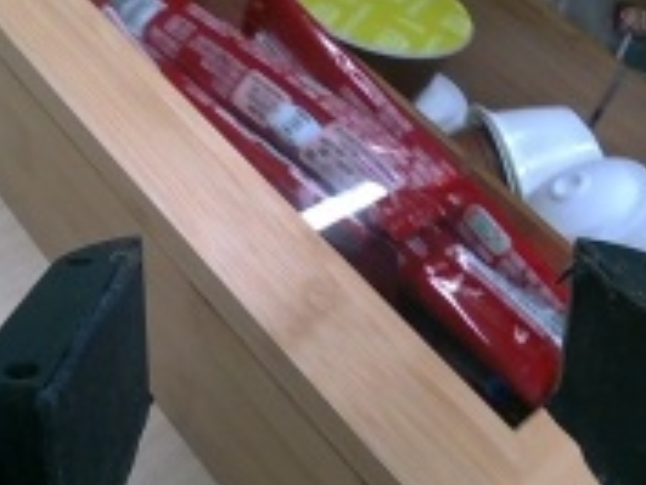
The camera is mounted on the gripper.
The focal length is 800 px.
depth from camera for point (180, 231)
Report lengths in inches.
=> 6.2 in
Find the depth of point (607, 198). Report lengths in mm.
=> 196 mm
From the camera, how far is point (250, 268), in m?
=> 0.154 m
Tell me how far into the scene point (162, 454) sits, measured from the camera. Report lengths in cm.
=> 21.6 cm
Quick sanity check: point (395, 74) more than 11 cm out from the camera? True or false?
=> true
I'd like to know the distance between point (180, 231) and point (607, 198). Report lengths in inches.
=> 4.2 in
